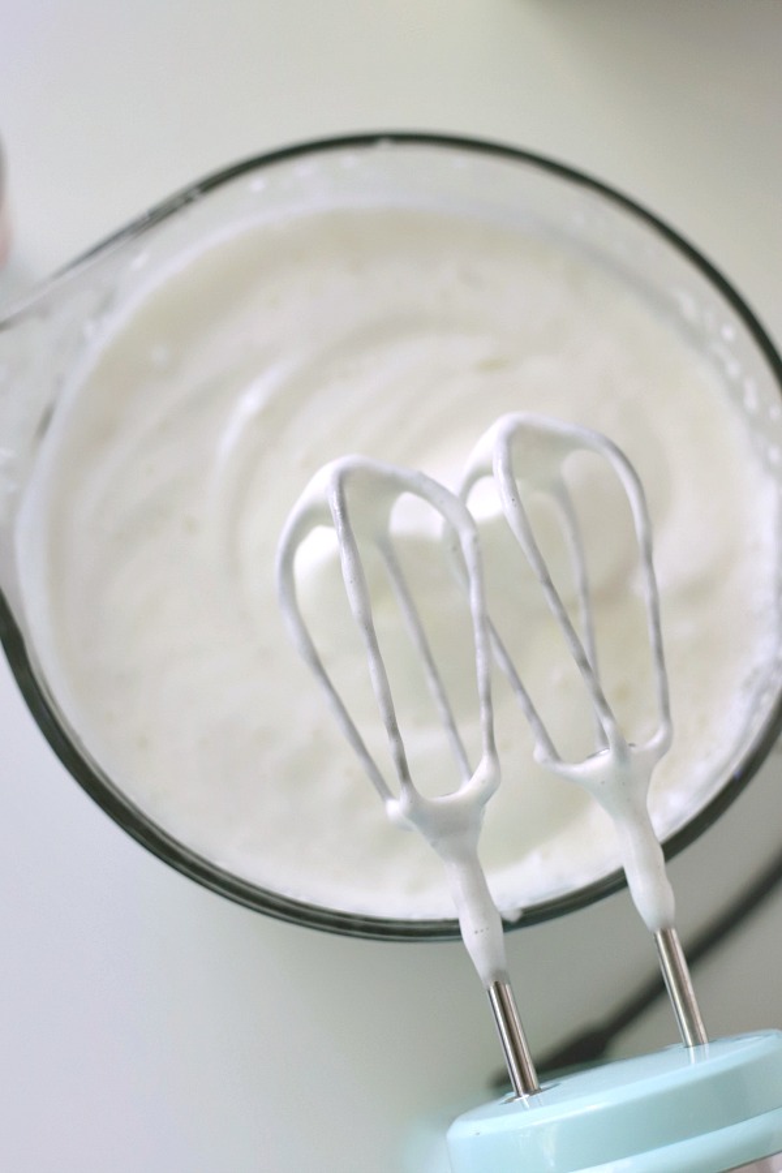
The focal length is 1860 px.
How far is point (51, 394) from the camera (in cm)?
48.8
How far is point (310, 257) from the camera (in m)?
0.508
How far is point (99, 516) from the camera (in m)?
0.491
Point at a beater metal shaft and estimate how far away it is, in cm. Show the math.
Pixel: (512, 1039)
Edge pixels: (495, 982), (528, 1095)
Apparent size = √((528 − 495)² + (1095 − 982)²) = 118 px
Physical size ≈ 2.5 cm
Distance from the camera = focal length × physical size ÷ apparent size = 1860 × 2.5 ÷ 118 = 39.4 cm
